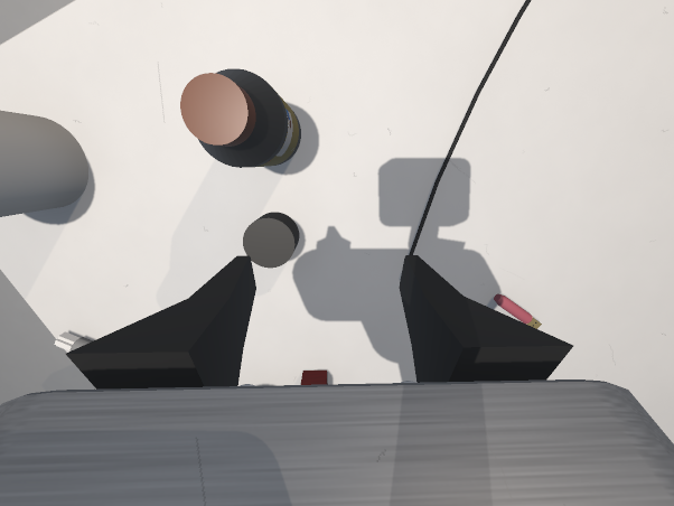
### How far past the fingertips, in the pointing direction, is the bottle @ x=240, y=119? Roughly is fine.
roughly 2 in

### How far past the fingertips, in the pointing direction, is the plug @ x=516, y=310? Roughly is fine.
roughly 3 in

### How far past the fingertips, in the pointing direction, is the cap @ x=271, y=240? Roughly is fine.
roughly 4 in

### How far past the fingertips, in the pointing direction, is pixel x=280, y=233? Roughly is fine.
roughly 4 in

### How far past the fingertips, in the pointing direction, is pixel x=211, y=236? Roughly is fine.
roughly 5 in

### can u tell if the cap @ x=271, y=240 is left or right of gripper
left

